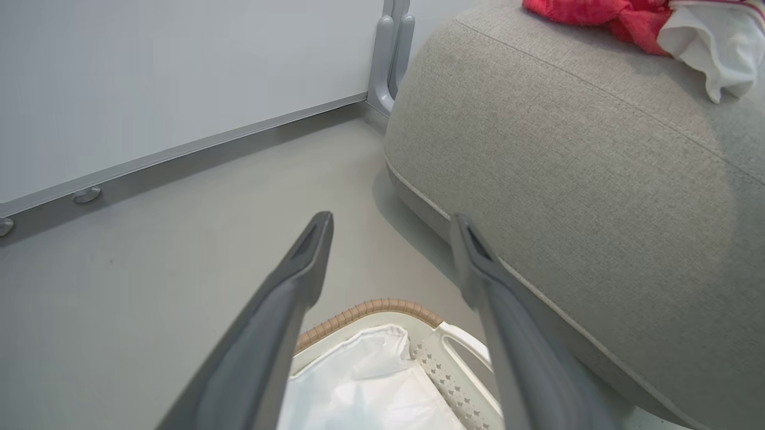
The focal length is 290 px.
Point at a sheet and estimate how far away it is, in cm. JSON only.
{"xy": [364, 389], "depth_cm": 29.3}
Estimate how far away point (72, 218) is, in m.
0.402
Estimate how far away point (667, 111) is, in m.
0.237
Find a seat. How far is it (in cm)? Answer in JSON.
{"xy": [597, 179], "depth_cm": 26.0}
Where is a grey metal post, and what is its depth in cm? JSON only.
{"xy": [392, 53], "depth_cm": 64.8}
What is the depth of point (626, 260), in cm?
26.4
